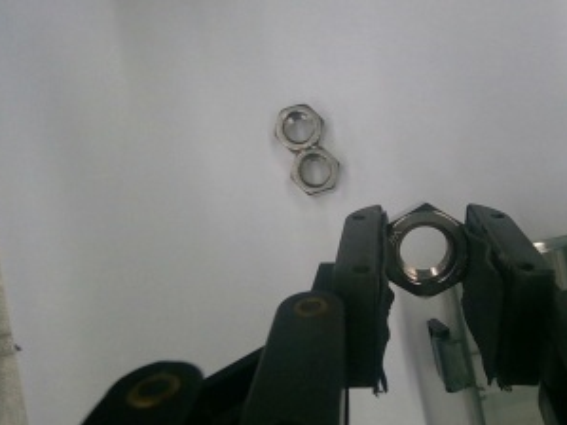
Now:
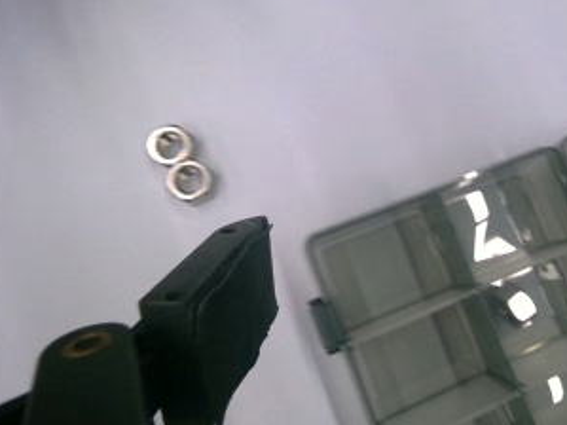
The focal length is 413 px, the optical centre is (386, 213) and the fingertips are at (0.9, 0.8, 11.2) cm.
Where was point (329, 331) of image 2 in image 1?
[454, 368]
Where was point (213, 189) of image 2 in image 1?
[337, 182]
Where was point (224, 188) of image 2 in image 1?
[347, 182]
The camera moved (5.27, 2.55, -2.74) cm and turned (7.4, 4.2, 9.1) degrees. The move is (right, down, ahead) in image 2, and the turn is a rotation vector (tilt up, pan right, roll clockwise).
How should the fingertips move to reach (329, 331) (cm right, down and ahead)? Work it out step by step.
Match in image 1: (454, 368)
Lens distortion: small
Without the rotation = (454, 368) rotated by (-7.4, -4.2, -9.1) degrees = (455, 419)
Disparity in x = 455 − 329 = 126 px
Pixels from centre = 455 − 386 = 69 px
Depth = (focal length × move right − pixels from centre × move ahead) ÷ disparity = (413 × 5.27 − 69 × (-2.74)) ÷ 126 = (2176.51 − (-189.06)) ÷ 126 = 2365.57 ÷ 126 = 18.8 cm
Right of the camera = (x − centre x) × depth ÷ focal length = (329 − 386) × 18.8 ÷ 413 = -2.6 cm
Down from the camera = (y − centre y) × depth ÷ focal length = (331 − 213) × 18.8 ÷ 413 = 5.4 cm
From the fingertips = (right, down, depth) − fingertips = (-2.6, 5.4, 18.8) − (0.9, 0.8, 11.2) = (-3.5, 4.6, 7.6) cm
If I closed now, would that point be between the fingertips? no
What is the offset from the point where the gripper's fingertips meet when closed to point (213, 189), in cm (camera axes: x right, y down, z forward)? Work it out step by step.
Match in image 1: (337, 182)
Lens distortion: small
Without the rotation = (337, 182) rotated by (-7.4, -4.2, -9.1) degrees = (306, 246)
Disparity in x = 306 − 213 = 93 px
Pixels from centre = 306 − 386 = -80 px
Depth = (focal length × move right − pixels from centre × move ahead) ÷ disparity = (413 × 5.27 − (-80) × (-2.74)) ÷ 93 = (2176.51 − 219.2) ÷ 93 = 1957.31 ÷ 93 = 21.0 cm
Right of the camera = (x − centre x) × depth ÷ focal length = (213 − 386) × 21.0 ÷ 413 = -8.8 cm
Down from the camera = (y − centre y) × depth ÷ focal length = (189 − 213) × 21.0 ÷ 413 = -1.2 cm
From the fingertips = (right, down, depth) − fingertips = (-8.8, -1.2, 21.0) − (0.9, 0.8, 11.2) = (-9.7, -2.0, 9.8) cm
If I closed now, would that point be between the fingertips? no
